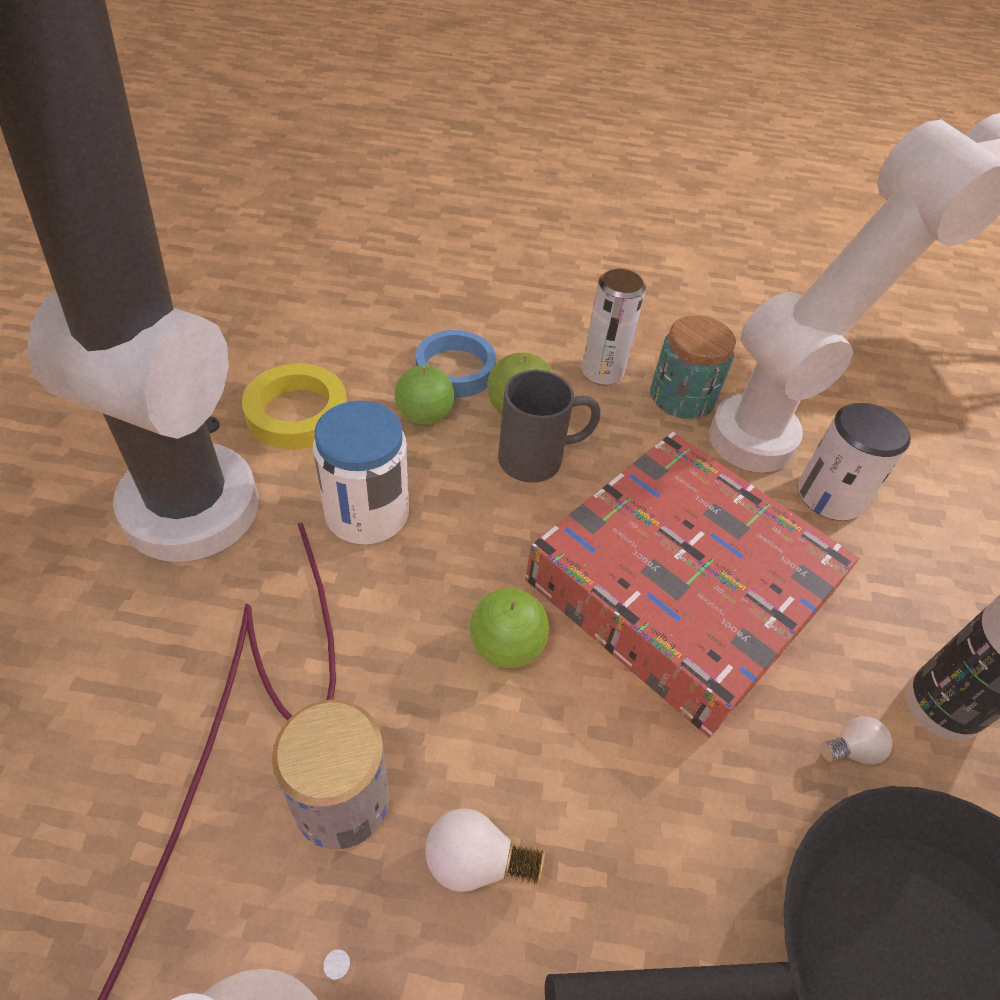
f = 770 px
Question: How far away from the viewer does the bulb at x=477, y=853 sit in cm?
Answer: 53.9 centimetres.

Question: How far away from the viewer does the jar at x=362, y=471 sit in cm?
Answer: 67.9 centimetres.

Question: Which is the more faraway one, point x=501, y=834 or point x=142, y=516?
Answer: Point x=142, y=516.

Question: Say the depth of point x=858, y=539. Report lengths in cm.
Answer: 80.9 centimetres.

Question: between point x=699, y=666 and point x=475, y=859 which is further from camera
Answer: Point x=699, y=666.

